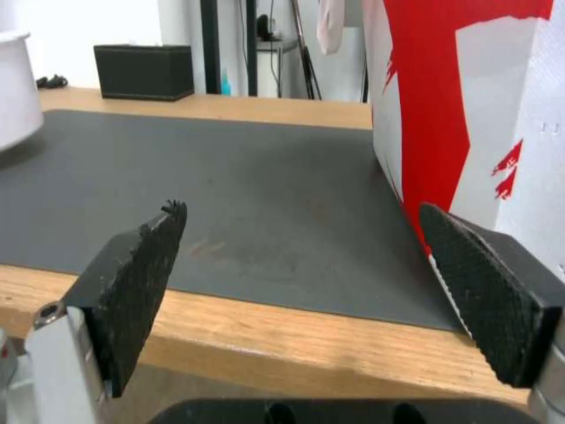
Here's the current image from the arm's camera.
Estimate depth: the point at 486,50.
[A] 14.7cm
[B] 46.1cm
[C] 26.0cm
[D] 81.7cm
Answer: [A] 14.7cm
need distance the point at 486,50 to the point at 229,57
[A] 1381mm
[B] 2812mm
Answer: [A] 1381mm
